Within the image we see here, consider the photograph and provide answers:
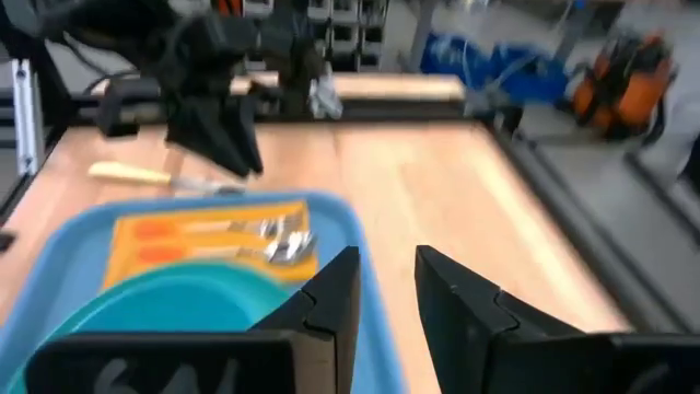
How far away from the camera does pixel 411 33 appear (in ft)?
10.58

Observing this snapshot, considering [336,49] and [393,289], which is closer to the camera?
[393,289]

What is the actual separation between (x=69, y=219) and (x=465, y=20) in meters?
3.88

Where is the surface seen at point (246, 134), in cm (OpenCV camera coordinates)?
(-10.2, -6.2, 33.9)

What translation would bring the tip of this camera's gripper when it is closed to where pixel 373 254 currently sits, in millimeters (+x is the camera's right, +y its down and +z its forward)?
(17, 52, 336)

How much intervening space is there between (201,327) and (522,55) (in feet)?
10.10

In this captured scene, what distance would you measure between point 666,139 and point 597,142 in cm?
58.6

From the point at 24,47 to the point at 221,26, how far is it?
0.37 metres

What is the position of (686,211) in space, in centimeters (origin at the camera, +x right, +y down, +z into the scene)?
(180.5, 7.0, 188.1)

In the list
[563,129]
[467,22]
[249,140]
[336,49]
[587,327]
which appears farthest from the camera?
[467,22]

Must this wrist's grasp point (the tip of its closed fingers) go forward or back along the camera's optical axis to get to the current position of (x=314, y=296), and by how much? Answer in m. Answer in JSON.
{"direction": "back", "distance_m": 0.039}

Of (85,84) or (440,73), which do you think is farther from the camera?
(440,73)

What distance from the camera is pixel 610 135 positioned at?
2343mm

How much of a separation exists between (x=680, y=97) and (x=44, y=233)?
4025 millimetres

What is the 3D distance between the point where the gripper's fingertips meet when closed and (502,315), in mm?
49

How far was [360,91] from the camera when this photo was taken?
717mm

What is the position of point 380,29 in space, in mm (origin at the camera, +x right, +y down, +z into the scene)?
(168, -1018, 2103)

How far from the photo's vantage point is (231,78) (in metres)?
0.34

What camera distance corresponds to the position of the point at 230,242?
425 mm

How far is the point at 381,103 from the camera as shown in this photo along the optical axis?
67.7cm

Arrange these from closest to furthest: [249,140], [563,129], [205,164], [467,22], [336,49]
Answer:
[249,140] < [205,164] < [336,49] < [563,129] < [467,22]

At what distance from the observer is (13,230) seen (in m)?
0.41

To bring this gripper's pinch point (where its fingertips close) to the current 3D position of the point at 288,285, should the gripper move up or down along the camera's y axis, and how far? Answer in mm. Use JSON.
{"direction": "down", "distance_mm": 79}

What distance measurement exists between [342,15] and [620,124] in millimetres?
1892

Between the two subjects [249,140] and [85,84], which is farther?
[85,84]

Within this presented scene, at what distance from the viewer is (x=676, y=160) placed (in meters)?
2.26

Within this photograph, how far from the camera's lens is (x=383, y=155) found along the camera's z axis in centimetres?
59.0
